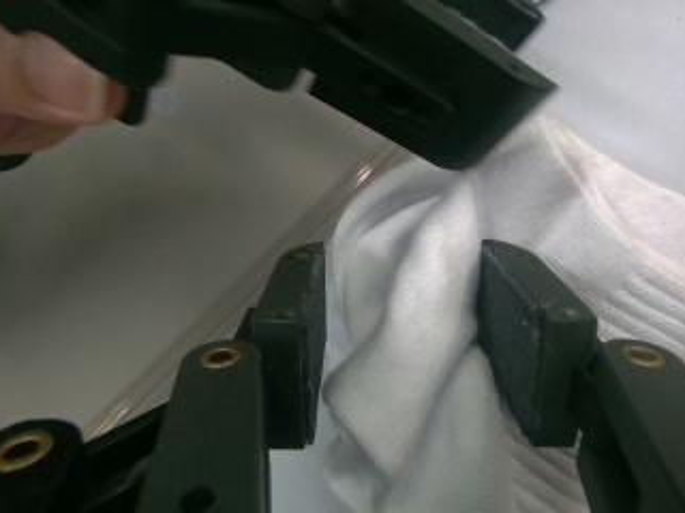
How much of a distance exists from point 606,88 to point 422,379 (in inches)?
4.93

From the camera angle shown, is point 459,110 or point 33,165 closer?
point 459,110

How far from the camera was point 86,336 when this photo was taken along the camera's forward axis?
16.6 cm

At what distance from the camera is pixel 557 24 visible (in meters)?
0.166

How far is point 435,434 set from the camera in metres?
0.083

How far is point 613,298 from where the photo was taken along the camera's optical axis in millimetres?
84

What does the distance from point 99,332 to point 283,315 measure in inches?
4.72

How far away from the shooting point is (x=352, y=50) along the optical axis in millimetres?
73

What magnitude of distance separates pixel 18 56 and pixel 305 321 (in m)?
0.059

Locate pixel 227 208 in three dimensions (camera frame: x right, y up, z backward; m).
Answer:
(-0.042, 0.018, -0.173)

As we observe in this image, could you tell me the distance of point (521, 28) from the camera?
10.2 centimetres

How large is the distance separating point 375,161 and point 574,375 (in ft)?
0.360

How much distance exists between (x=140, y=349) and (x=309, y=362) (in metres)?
0.102

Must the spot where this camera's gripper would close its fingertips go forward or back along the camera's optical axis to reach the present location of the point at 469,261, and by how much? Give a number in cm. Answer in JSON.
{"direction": "back", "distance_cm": 1.9}

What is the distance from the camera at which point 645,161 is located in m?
0.135

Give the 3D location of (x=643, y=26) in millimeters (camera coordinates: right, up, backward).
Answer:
(104, 80, -155)

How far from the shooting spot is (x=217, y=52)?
0.065 m

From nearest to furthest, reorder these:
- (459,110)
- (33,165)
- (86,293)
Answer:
(459,110)
(86,293)
(33,165)

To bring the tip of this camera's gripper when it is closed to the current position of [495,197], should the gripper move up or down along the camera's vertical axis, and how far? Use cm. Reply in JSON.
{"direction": "up", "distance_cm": 2.1}

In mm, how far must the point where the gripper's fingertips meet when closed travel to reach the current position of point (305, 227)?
58

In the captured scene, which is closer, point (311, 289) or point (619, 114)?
point (311, 289)

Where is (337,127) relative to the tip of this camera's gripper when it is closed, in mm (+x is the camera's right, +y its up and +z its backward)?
(-16, 57, -62)

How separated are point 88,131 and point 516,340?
0.211m

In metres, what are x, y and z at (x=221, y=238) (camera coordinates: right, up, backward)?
(-0.043, 0.006, -0.168)

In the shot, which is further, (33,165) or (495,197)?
(33,165)

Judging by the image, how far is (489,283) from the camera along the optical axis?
88mm

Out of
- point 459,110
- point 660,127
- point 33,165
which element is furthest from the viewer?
point 33,165
